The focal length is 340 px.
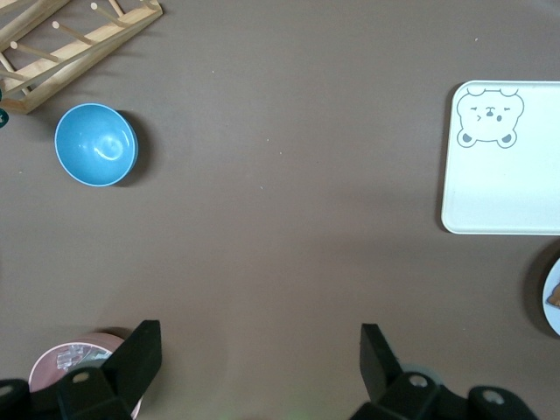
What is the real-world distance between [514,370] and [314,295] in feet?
1.412

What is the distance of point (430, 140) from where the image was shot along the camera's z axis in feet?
1.957

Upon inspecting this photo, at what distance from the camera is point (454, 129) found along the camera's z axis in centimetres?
59.0

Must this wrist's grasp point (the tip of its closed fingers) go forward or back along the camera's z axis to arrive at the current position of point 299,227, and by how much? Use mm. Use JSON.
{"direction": "forward", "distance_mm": 463}

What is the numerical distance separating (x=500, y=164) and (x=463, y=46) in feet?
0.700

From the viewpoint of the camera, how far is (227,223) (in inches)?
24.72

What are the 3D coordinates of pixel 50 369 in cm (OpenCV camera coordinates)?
(-43.0, 28.8, 62.2)

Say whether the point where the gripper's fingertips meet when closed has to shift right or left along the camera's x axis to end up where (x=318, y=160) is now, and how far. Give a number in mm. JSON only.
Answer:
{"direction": "right", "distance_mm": 73}

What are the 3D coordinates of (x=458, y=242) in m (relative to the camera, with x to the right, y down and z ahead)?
(0.326, 0.054, 0.628)

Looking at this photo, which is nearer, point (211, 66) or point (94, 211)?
point (211, 66)

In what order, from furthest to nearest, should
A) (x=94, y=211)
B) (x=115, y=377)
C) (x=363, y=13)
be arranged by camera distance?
1. (x=94, y=211)
2. (x=363, y=13)
3. (x=115, y=377)

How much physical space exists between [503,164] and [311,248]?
0.373 meters

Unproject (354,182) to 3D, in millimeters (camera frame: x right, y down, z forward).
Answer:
(130, -57, 612)

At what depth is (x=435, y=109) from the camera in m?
0.588

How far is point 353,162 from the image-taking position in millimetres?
606

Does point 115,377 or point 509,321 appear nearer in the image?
point 115,377

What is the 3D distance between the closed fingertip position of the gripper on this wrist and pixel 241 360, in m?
0.565

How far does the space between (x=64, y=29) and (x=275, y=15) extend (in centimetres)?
31.6

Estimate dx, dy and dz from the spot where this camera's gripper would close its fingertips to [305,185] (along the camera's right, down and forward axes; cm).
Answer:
(5.2, -11.4, 45.0)

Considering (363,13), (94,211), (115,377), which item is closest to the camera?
(115,377)

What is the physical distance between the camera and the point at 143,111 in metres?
0.595

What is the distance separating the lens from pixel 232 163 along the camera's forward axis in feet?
1.998

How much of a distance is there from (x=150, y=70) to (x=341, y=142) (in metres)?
0.354

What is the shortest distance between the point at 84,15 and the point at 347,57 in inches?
17.89

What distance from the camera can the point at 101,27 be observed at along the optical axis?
0.535m

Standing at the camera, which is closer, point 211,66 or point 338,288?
point 211,66

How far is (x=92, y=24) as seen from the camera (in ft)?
1.888
